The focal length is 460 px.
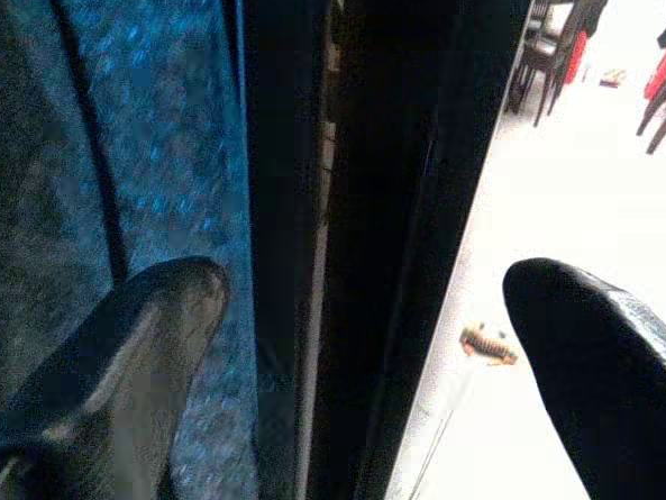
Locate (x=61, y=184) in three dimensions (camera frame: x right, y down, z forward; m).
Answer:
(-0.069, -0.017, 0.115)

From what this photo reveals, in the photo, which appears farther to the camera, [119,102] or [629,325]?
[119,102]

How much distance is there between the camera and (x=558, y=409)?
0.268 feet

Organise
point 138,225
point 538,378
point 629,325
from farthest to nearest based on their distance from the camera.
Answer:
1. point 138,225
2. point 538,378
3. point 629,325

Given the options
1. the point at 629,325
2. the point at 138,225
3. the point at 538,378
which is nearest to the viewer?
the point at 629,325

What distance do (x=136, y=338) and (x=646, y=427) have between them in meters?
0.073

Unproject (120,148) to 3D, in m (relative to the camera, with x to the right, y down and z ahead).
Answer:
(-0.051, -0.024, 0.107)

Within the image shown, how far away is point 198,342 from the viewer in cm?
8.7

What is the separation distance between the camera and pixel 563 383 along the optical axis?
8.1cm

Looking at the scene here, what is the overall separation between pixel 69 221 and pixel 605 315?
125mm

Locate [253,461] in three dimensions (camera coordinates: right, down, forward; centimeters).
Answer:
(-2.8, 7.4, 15.9)

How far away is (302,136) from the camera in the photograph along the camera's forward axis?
0.343 feet

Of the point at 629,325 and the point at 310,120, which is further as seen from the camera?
the point at 310,120

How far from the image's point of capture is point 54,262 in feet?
0.415

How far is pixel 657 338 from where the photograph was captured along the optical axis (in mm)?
65

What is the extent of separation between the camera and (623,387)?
0.221 feet

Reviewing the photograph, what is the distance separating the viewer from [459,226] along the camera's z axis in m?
0.119

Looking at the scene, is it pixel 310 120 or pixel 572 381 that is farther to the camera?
pixel 310 120

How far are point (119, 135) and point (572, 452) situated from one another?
113mm

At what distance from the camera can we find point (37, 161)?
4.38 inches

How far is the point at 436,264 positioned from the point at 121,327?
85mm
